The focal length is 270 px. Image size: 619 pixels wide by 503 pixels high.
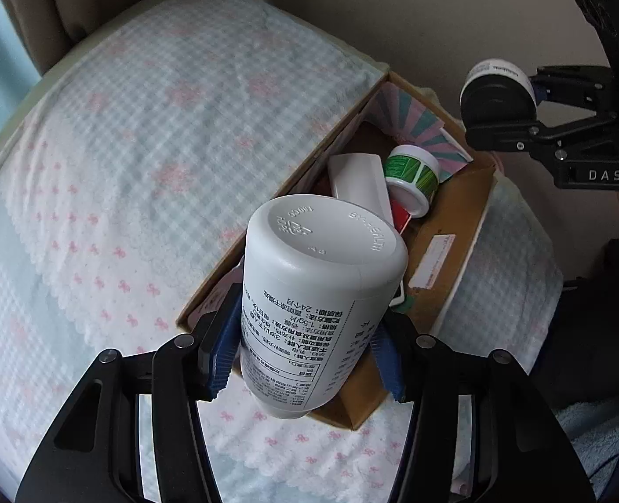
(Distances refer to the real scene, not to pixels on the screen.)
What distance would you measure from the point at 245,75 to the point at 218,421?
17.50 inches

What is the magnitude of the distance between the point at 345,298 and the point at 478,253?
1.159 ft

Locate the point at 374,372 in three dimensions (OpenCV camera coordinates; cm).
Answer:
(6.0, 11.4, 23.0)

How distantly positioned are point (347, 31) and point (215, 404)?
29.52 inches

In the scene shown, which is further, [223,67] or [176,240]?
[223,67]

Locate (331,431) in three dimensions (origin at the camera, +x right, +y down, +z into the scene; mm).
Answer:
(27, 223, 280)

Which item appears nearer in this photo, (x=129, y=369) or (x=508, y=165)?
(x=129, y=369)

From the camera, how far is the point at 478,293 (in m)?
0.33

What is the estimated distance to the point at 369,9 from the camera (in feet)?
1.29

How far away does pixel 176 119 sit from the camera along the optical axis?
0.28 m

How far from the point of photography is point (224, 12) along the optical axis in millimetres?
311

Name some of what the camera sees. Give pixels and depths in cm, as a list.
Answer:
- box [450,233]: 25.7 cm

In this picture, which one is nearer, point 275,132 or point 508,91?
point 508,91

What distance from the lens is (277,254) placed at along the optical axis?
7.1 centimetres

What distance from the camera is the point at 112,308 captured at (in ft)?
0.82

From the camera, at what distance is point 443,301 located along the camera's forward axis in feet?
0.71

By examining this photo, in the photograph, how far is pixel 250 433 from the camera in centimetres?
26.6
